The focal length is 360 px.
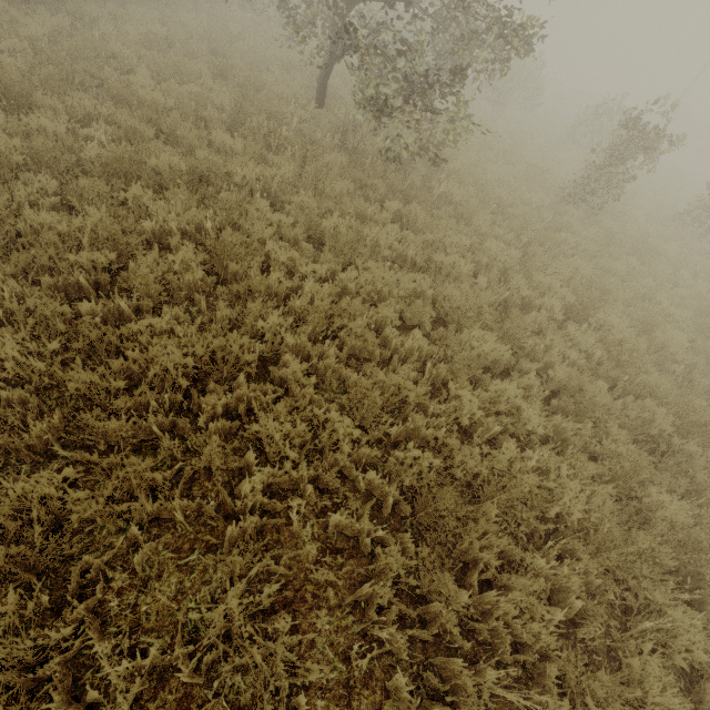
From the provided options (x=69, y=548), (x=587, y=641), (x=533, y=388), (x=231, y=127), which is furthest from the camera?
(x=231, y=127)

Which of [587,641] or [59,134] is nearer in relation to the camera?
[587,641]

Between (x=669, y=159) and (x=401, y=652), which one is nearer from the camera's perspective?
(x=401, y=652)

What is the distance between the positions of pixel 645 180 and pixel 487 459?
22.5 metres

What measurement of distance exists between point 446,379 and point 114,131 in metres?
6.83

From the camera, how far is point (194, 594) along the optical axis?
2.62 metres

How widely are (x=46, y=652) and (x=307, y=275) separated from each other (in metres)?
4.32

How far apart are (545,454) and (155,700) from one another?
4.03m

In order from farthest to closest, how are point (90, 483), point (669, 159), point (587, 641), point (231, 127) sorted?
point (669, 159)
point (231, 127)
point (587, 641)
point (90, 483)

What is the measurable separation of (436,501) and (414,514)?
40 cm

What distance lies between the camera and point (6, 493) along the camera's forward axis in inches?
106

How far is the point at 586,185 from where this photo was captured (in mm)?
10797

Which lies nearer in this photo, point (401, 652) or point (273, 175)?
point (401, 652)

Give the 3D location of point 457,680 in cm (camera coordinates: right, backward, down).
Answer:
(73, -254, 233)

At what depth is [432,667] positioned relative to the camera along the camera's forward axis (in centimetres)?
275

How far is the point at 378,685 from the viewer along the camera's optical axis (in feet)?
8.48

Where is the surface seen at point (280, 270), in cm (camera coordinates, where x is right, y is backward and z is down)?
(-108, -514, -123)

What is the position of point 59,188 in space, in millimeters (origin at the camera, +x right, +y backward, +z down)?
(-3962, -4758, -2238)

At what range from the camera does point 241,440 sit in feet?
11.4

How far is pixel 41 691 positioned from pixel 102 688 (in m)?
0.37

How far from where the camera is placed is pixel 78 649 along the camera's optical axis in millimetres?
2205

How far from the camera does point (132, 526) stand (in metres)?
2.62

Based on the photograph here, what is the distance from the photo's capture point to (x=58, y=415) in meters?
2.88
